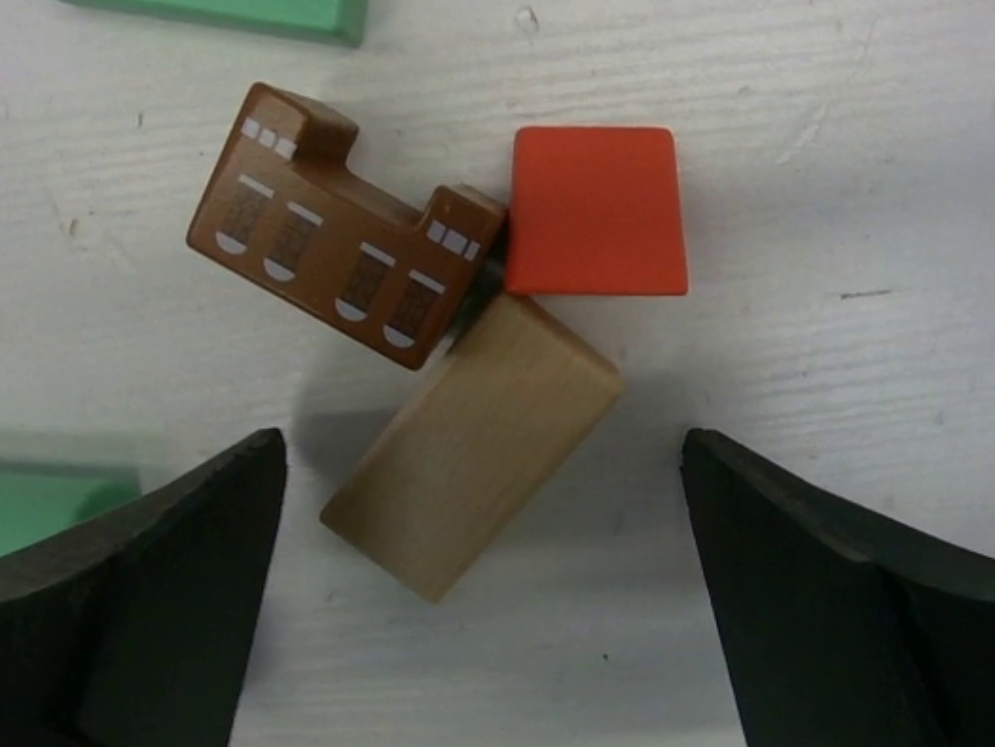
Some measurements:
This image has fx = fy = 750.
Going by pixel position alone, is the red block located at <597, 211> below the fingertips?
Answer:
No.
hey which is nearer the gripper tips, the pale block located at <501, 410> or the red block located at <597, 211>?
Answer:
Between the pale block located at <501, 410> and the red block located at <597, 211>, my fingertips are closest to the pale block.
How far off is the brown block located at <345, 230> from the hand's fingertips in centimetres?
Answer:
Distance from the claw tips to the brown block located at <345, 230> is estimated at 5.3 cm.
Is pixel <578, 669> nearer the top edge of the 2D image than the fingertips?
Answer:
No.
